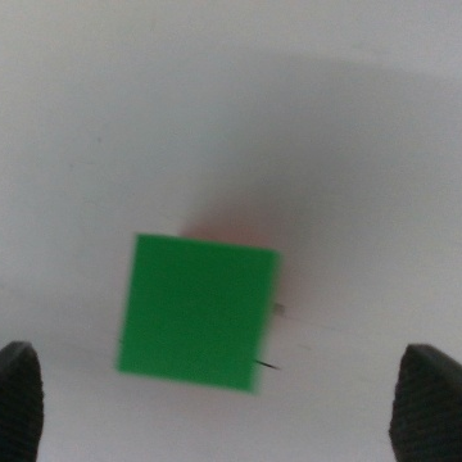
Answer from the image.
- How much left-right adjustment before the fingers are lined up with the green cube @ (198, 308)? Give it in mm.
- That's 3mm left.
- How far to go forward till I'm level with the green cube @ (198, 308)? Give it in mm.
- Approximately 86mm.
